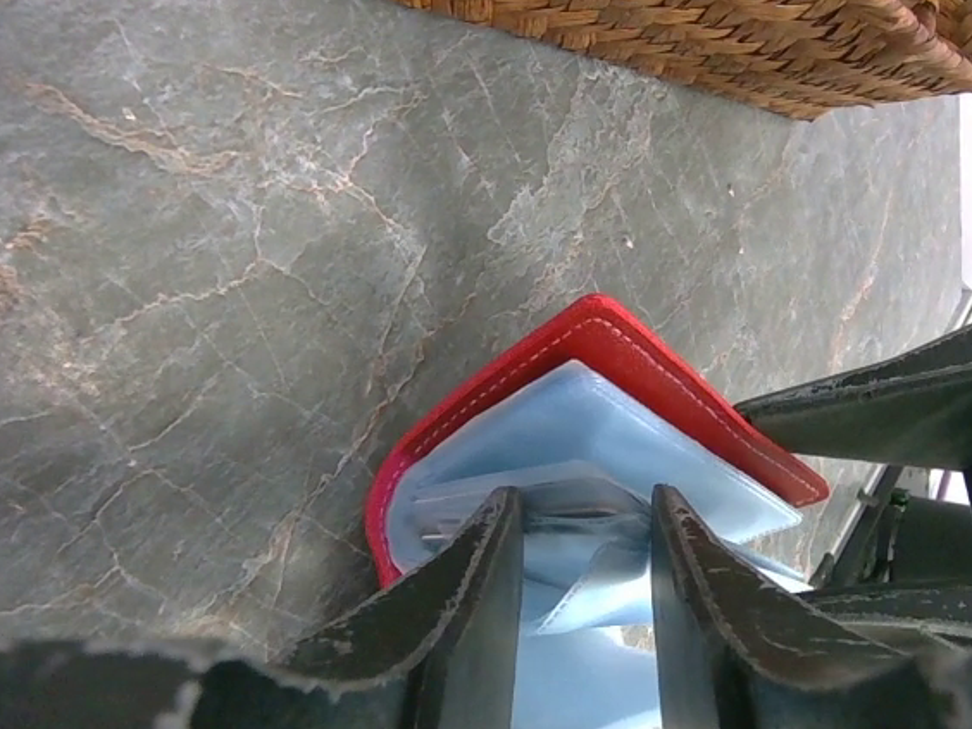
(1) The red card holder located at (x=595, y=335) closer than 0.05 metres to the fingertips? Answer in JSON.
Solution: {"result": true}
